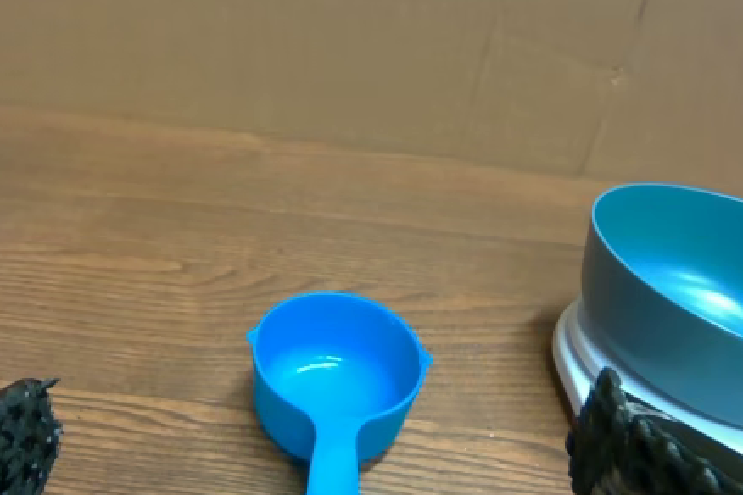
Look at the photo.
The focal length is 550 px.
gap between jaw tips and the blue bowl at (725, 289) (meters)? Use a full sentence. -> Right now, the blue bowl at (725, 289) is 0.374 meters from the gripper tips.
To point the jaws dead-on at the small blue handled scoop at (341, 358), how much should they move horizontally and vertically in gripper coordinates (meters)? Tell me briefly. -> Go 0.010 meters right and 0.144 meters down.
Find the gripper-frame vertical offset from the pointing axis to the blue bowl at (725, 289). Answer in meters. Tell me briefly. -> Move the gripper 0.129 meters down.
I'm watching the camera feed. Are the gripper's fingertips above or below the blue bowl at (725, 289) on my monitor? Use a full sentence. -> In the picture, the gripper's fingertips are below the blue bowl at (725, 289).
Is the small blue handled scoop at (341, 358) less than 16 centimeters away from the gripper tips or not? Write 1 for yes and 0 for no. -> 0
